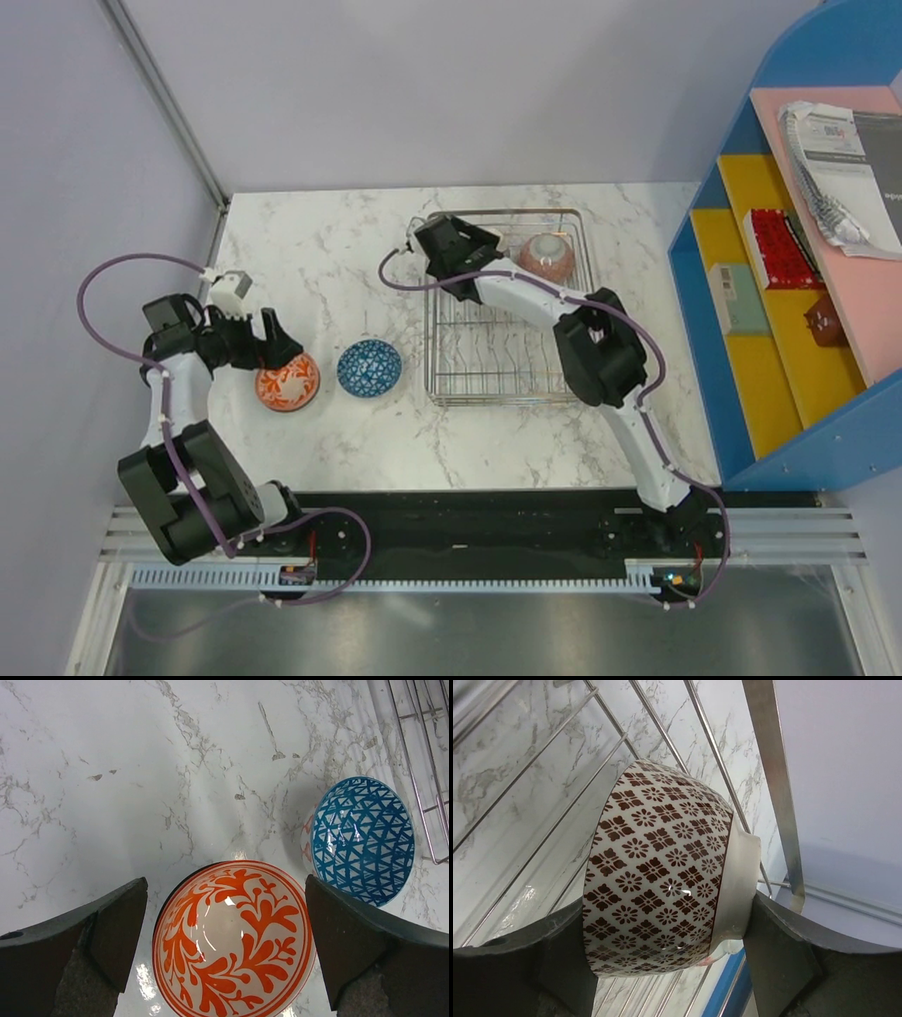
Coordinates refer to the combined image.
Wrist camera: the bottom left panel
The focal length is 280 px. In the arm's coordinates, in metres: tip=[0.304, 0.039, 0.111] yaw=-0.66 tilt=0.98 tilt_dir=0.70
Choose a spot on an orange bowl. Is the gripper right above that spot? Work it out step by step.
Orange bowl: at (231, 939)
Where the gripper would land: (208, 880)
Offset right in the picture ≈ 0.026 m
Offset up in the picture ≈ -0.050 m
Picture right, in the arm's axes = (cos(yaw), sin(yaw)) = (cos(-0.66), sin(-0.66)) = (0.790, -0.613)
Picture up, in the arm's axes = (-sin(yaw), cos(yaw)) = (0.613, 0.790)
Move = offset right × picture right + offset up × picture up = 0.026 × (0.790, -0.613) + (-0.050) × (0.613, 0.790) = (-0.010, -0.055) m
New position = tip + move = (0.304, 0.039) + (-0.010, -0.055) = (0.294, -0.016) m
Length of the move = √((-0.010)² + (-0.055)²) = 0.056 m
Lined up (within 0.02 m)? 0.056 ≥ 0.02, so no
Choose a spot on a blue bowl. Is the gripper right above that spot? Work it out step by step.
Blue bowl: at (360, 840)
Where the gripper would land: (208, 880)
Offset right in the picture ≈ 0.176 m
Offset up in the picture ≈ 0.036 m
Picture right, in the arm's axes = (cos(yaw), sin(yaw)) = (cos(-0.66), sin(-0.66)) = (0.790, -0.613)
Picture up, in the arm's axes = (-sin(yaw), cos(yaw)) = (0.613, 0.790)
Move = offset right × picture right + offset up × picture up = 0.176 × (0.790, -0.613) + 0.036 × (0.613, 0.790) = (0.161, -0.079) m
New position = tip + move = (0.304, 0.039) + (0.161, -0.079) = (0.465, -0.040) m
Length of the move = √(0.161² + (-0.079)²) = 0.179 m
Lined up (within 0.02 m)? 0.179 ≥ 0.02, so no
